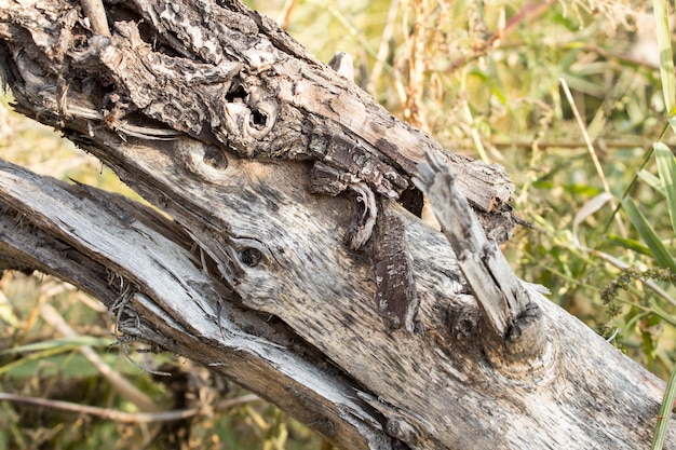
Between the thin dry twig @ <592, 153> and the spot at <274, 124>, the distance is 29 cm.
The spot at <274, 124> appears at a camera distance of 55 cm.
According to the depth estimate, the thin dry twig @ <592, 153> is 74 cm from the camera.
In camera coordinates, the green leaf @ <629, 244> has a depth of 69 cm.
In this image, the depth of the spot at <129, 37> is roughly 53 cm.
